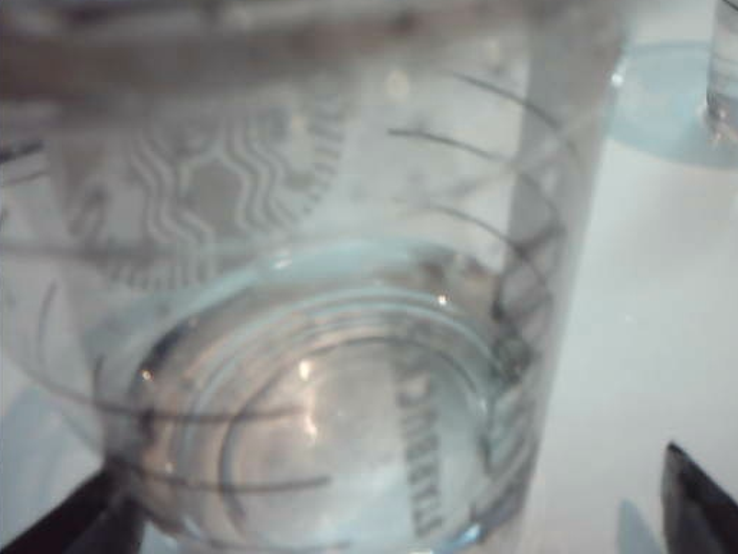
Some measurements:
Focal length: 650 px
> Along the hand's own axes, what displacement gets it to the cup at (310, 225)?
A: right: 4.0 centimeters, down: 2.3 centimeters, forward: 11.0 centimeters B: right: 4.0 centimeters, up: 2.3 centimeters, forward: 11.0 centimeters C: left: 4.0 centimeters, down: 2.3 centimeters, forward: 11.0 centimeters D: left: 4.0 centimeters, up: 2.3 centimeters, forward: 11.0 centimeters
C
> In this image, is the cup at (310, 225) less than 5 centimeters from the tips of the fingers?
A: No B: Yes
A
